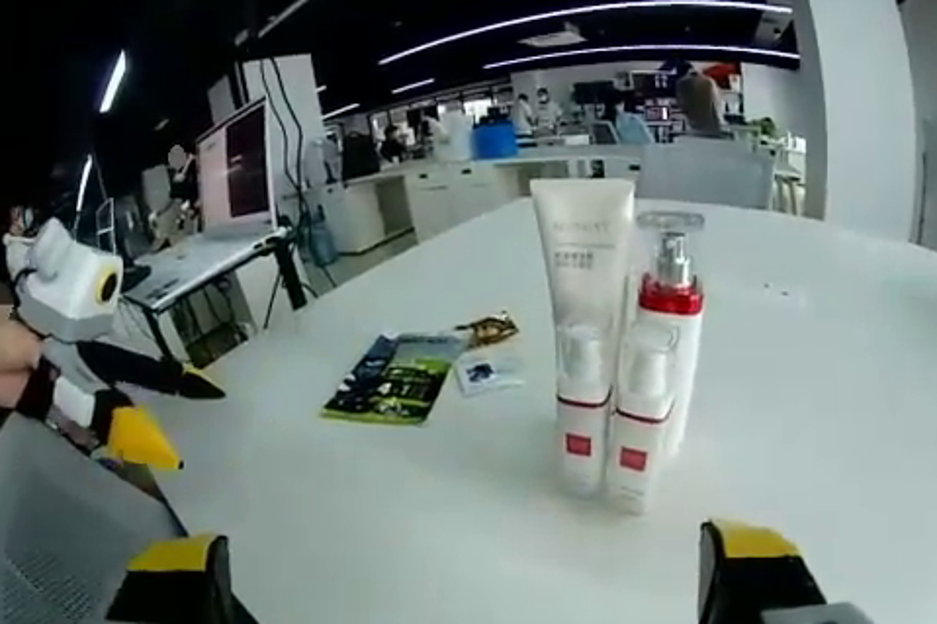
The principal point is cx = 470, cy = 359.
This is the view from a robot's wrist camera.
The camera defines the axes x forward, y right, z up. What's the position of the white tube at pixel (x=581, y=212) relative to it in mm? (214, 65, 78)
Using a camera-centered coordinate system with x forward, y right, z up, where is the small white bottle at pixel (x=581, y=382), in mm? (204, 60, -15)
